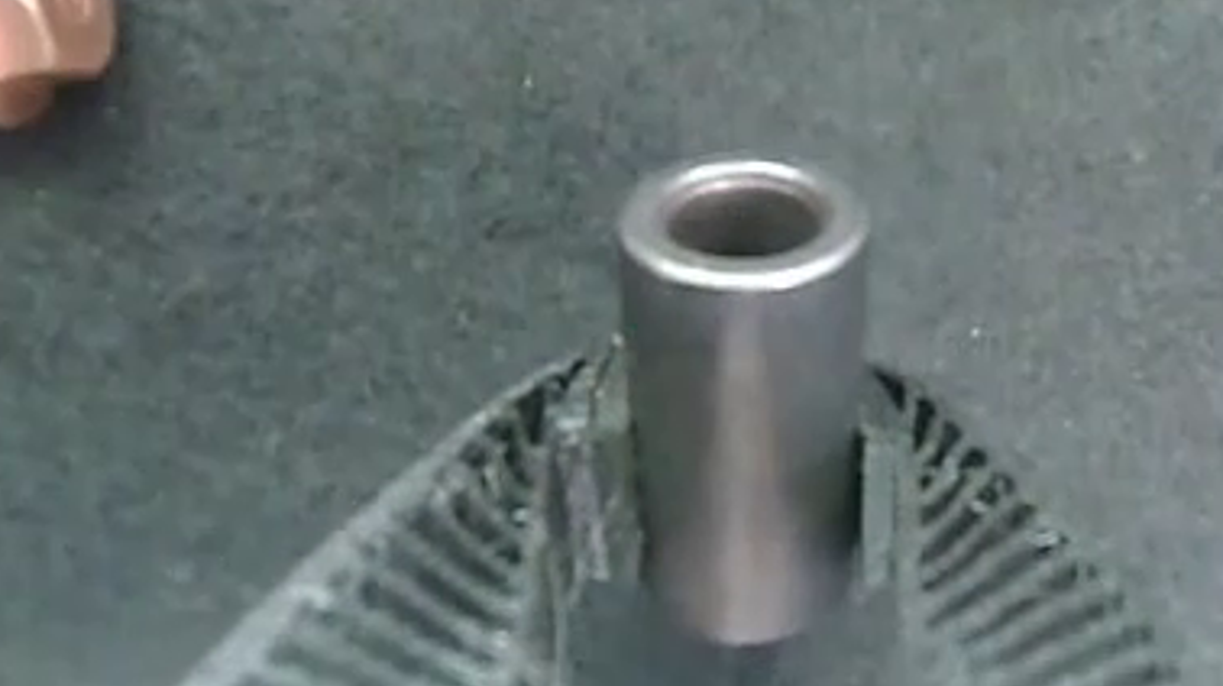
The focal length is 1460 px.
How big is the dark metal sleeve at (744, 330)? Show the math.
Physical span ≈ 3.9 cm
Edge pixels: (744, 160), (744, 645)
Span in pixels = 645 − 160 = 485 px
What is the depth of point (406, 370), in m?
0.146
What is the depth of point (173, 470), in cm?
14.4
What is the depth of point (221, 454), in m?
0.144
